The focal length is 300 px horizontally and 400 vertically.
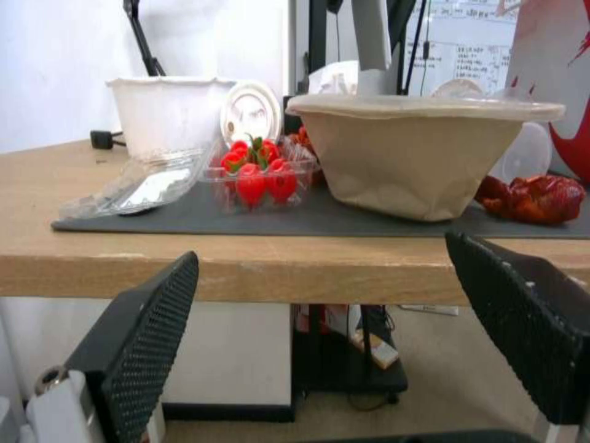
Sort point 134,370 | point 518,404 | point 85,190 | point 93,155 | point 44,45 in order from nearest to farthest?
point 134,370 → point 85,190 → point 93,155 → point 44,45 → point 518,404

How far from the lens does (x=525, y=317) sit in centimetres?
7.9

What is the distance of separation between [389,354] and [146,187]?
104.7 centimetres

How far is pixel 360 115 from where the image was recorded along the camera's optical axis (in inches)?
7.39

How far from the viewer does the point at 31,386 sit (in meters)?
0.99

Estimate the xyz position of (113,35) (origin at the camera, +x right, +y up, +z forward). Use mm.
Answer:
(-466, 368, 740)

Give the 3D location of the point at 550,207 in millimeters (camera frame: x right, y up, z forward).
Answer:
(183, 12, 214)

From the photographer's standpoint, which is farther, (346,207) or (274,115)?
(274,115)

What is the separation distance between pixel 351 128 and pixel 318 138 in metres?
0.04

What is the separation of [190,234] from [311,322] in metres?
0.91

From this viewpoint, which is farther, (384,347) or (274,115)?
(384,347)

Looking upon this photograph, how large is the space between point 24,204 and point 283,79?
0.58m

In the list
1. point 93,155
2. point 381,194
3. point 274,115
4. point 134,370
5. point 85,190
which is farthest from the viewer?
point 93,155

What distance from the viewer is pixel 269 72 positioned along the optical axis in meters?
0.73

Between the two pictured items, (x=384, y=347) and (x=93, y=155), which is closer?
(x=93, y=155)

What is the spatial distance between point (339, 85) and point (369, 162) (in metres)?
0.54

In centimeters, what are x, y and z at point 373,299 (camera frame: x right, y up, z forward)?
(4.5, -3.1, 17.7)

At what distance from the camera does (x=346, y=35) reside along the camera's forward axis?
217.2 cm

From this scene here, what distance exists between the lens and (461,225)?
21.9 centimetres

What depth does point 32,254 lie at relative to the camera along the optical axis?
179 millimetres

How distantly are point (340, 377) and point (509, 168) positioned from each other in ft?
3.00

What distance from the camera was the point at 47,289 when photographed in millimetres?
180

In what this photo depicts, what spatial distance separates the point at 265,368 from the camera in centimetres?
96.7
